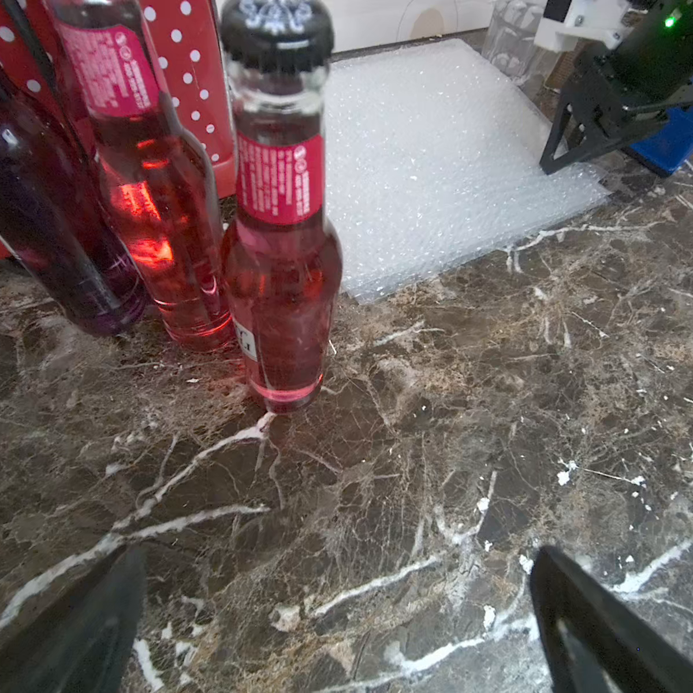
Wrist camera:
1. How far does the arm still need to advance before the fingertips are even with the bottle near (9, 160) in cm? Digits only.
12
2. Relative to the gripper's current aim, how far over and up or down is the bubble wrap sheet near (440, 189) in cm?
right 10, up 5
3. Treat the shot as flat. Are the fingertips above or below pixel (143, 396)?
below
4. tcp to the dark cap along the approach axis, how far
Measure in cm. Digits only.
5
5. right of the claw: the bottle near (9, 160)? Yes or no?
no
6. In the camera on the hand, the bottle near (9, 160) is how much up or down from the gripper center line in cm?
up 8
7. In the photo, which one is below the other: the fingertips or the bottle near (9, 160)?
the fingertips
